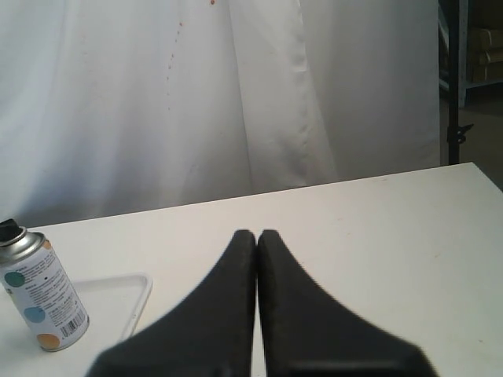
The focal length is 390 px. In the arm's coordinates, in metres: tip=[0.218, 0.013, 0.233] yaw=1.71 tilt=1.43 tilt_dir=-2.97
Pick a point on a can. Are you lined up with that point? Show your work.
Can: at (43, 294)
Where the gripper would land, going straight down: below the picture
Offset right in the picture ≈ -0.257 m
Offset up in the picture ≈ 0.217 m
Picture right, in the arm's axes = (cos(yaw), sin(yaw)) = (cos(1.71), sin(1.71)) = (-0.139, 0.990)
Picture up, in the arm's axes = (-sin(yaw), cos(yaw)) = (-0.990, -0.139)
Move = offset right * picture right + offset up * picture up = -0.257 * (-0.139, 0.990) + 0.217 * (-0.990, -0.139) = (-0.179, -0.285) m
New position = tip + move = (0.218, 0.013) + (-0.179, -0.285) = (0.039, -0.272) m
Length of the move = sqrt((-0.179)^2 + (-0.285)^2) = 0.337 m
Lined up (within 0.02 m)? 0.337 >= 0.02, so no
